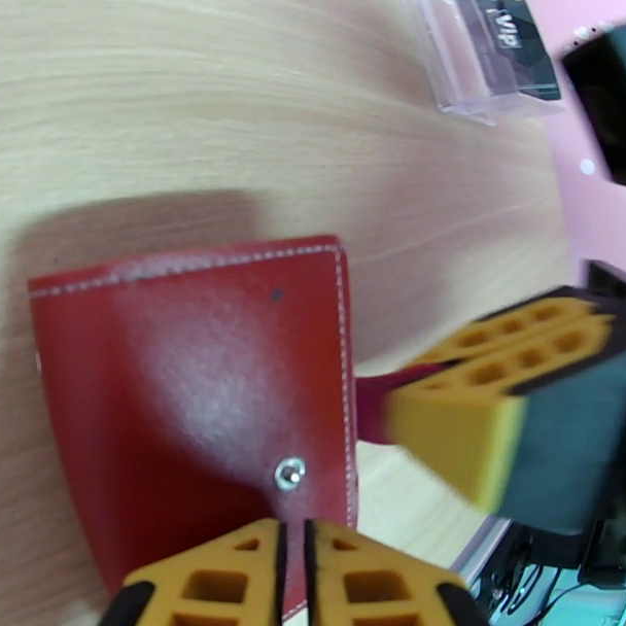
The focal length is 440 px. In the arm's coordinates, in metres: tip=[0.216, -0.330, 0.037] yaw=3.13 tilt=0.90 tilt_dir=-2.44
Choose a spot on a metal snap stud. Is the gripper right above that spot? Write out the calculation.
Metal snap stud: pixel (289, 474)
Where the gripper would land: (220, 501)
Error right in the picture ≈ 0.002 m
Error up in the picture ≈ 0.014 m
Picture right, in the arm's axes = (cos(yaw), sin(yaw)) = (cos(3.13), sin(3.13)) = (-1.000, 0.012)
Picture up, in the arm's axes = (-sin(yaw), cos(yaw)) = (-0.012, -1.000)
Move = error right × picture right + error up × picture up = 0.002 × (-1.000, 0.012) + 0.014 × (-0.012, -1.000) = (-0.002, -0.014) m
Target = tip + move = (0.216, -0.330) + (-0.002, -0.014) = (0.214, -0.344) m
Length of the move = √((-0.002)² + (-0.014)²) = 0.014 m
Lined up (within 0.02 m)? 0.014 < 0.02, so yes
